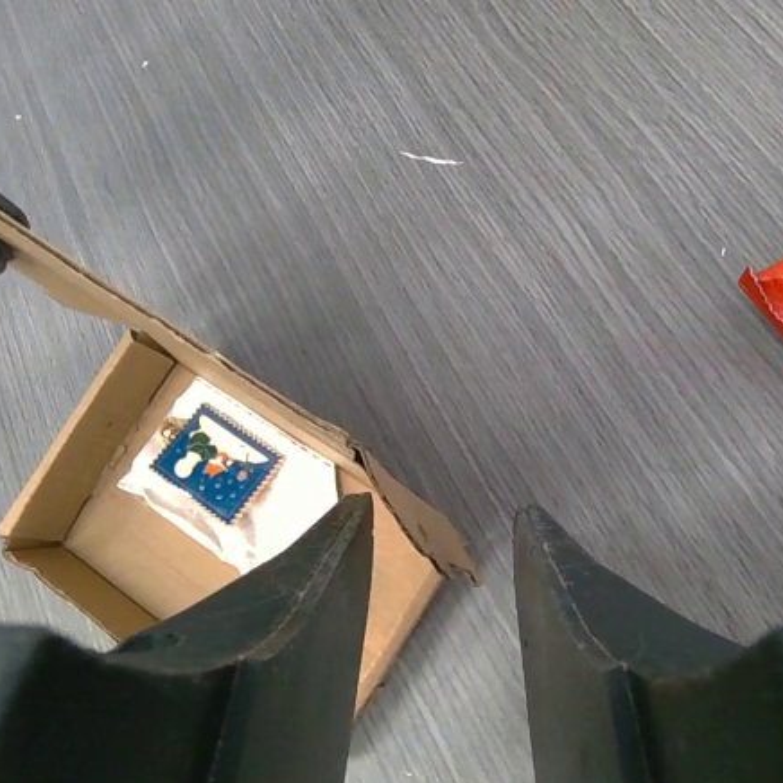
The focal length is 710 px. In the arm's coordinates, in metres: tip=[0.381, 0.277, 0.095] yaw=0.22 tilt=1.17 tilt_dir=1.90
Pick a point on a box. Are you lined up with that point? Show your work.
Box: pixel (81, 534)
Spot straight below the gripper: (507, 554)
Offset right in the picture ≈ -0.153 m
Offset up in the picture ≈ 0.010 m
Picture right, in the arm's axes = (cos(yaw), sin(yaw)) = (cos(0.22), sin(0.22)) = (0.976, 0.218)
Picture up, in the arm's axes = (-sin(yaw), cos(yaw)) = (-0.218, 0.976)
Move = offset right · picture right + offset up · picture up = -0.153 · (0.976, 0.218) + 0.010 · (-0.218, 0.976) = (-0.152, -0.024) m
Goal = tip + move = (0.381, 0.277) + (-0.152, -0.024) = (0.229, 0.253) m
Length of the move = √((-0.152)² + (-0.024)²) = 0.154 m
Lined up (within 0.02 m)? 0.154 ≥ 0.02, so no
